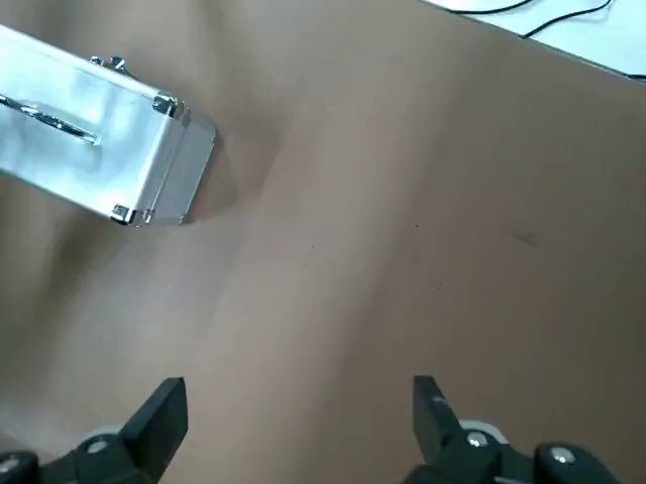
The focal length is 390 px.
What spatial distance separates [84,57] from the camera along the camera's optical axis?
0.593 metres

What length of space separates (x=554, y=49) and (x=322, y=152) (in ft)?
1.187

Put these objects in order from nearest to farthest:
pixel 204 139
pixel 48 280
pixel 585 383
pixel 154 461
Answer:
pixel 154 461, pixel 204 139, pixel 585 383, pixel 48 280

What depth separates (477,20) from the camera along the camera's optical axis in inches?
22.01

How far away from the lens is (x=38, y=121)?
440 millimetres

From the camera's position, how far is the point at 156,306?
1.985 ft

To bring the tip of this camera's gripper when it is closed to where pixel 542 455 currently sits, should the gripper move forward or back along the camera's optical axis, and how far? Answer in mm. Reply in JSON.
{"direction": "back", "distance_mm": 67}

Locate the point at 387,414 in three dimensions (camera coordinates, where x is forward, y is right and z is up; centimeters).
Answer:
(59.4, 9.6, -26.1)

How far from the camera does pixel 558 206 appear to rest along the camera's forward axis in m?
0.562

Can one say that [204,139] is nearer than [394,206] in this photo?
Yes

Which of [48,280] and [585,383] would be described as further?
[48,280]

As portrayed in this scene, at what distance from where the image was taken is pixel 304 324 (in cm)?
59.3

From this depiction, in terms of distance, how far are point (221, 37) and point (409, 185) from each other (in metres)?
0.355

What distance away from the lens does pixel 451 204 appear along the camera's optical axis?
571 millimetres

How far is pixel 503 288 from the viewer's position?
57.3 cm

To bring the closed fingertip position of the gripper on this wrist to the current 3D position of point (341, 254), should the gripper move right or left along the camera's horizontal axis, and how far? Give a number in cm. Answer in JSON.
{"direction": "right", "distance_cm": 3.4}

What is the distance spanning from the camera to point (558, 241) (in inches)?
22.25

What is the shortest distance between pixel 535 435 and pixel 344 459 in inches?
11.42

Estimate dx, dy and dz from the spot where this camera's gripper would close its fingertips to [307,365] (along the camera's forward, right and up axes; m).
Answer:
(0.441, -0.017, -0.132)

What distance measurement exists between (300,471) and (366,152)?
19.73 inches

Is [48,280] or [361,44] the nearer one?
[361,44]

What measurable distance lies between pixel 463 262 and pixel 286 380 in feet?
1.057

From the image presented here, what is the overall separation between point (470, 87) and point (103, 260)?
61.2 cm

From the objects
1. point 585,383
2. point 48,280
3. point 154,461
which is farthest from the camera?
point 48,280

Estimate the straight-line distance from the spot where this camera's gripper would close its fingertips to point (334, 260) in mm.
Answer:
431

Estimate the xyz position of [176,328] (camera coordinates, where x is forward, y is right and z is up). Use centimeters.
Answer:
(60.5, -23.0, -13.1)

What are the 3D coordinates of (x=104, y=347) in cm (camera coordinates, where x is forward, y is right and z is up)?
(61.4, -34.8, -16.4)
